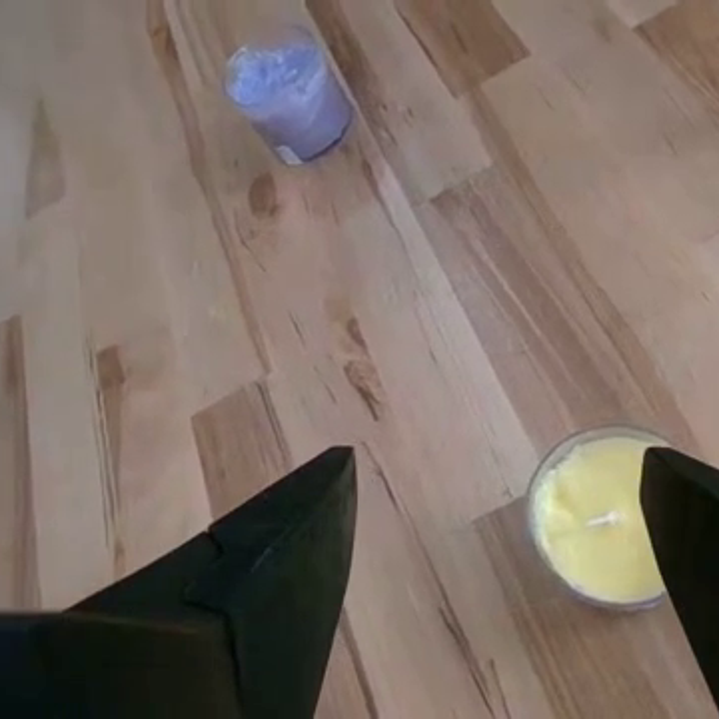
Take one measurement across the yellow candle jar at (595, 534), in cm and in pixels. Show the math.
True size ≈ 5.2 cm
Endpoints: (595, 603), (597, 428)
Size in pixels = √((597 − 595)² + (603 − 428)²) = 175 px
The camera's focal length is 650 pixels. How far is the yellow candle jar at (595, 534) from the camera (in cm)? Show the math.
Distance from the camera = focal length × true size / size in pixels = 650 × 5.2 / 175 = 19.3 cm
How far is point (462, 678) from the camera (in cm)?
21.5
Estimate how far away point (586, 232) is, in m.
0.269
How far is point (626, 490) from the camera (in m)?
0.190
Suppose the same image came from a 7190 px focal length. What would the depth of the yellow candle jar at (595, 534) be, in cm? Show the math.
Distance from the camera = focal length × true size / size in pixels = 7190 × 5.2 / 175 = 213.6 cm
